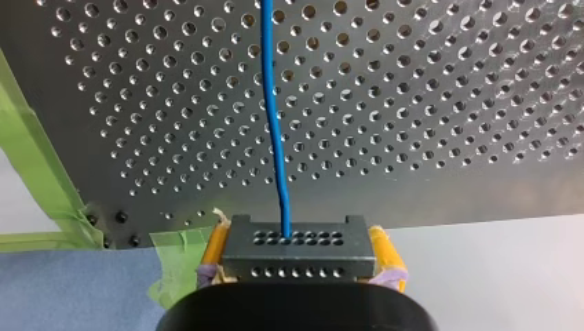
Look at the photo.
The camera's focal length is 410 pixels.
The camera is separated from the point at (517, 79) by 0.289 metres.
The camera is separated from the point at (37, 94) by 0.298 metres.
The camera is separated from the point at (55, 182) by 0.346 metres.
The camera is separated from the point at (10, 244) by 0.398 metres.
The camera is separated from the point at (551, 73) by 0.287 metres.
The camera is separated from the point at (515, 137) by 0.316 metres.
